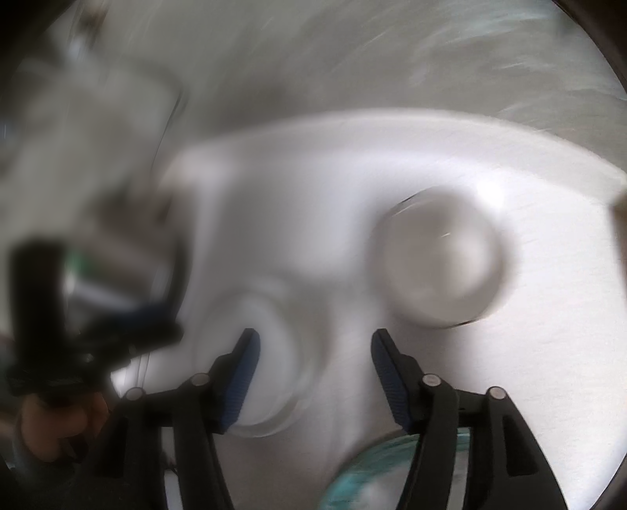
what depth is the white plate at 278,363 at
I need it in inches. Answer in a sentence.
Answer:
The z-distance from the camera to the white plate at 278,363 is 10.0 in.
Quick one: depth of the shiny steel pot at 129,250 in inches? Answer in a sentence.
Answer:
The shiny steel pot at 129,250 has a depth from the camera of 11.4 in.
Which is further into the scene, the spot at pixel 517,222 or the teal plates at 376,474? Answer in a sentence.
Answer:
In terms of distance to the camera, between the spot at pixel 517,222 and the teal plates at 376,474 the larger belongs to the spot at pixel 517,222.
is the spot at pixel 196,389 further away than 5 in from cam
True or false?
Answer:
false
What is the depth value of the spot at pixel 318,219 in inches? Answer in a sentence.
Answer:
The spot at pixel 318,219 is at a depth of 11.7 in.
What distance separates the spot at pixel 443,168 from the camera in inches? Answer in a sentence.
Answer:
From the viewpoint of this photo, the spot at pixel 443,168 is 9.6 in away.
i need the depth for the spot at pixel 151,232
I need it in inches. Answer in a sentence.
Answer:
The image puts the spot at pixel 151,232 at a depth of 13.4 in.
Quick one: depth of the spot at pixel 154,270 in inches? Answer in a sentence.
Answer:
The estimated depth of the spot at pixel 154,270 from the camera is 12.7 in.
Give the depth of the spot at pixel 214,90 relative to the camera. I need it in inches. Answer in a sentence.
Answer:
Along the camera's viewing axis, the spot at pixel 214,90 is 10.7 in out.
